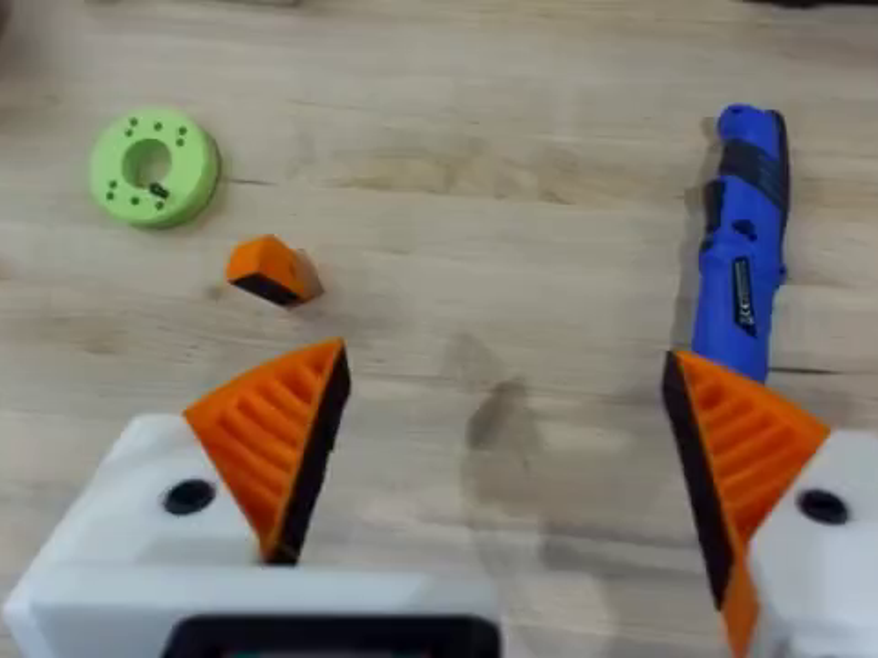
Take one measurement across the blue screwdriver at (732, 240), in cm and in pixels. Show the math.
Real span ~ 4.7 cm
Endpoints: (704, 238), (781, 246)
Span in the image = sqrt((781 - 704)**2 + (246 - 238)**2) = 77 px
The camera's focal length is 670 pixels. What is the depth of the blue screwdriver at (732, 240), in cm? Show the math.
Depth = focal length * real span / span in the image = 670 * 4.7 / 77 = 40.9 cm
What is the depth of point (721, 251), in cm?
42.2
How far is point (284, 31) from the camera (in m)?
0.512
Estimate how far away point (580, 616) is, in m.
0.429
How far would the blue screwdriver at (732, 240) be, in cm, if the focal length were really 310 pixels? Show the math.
Depth = focal length * real span / span in the image = 310 * 4.7 / 77 = 18.9 cm
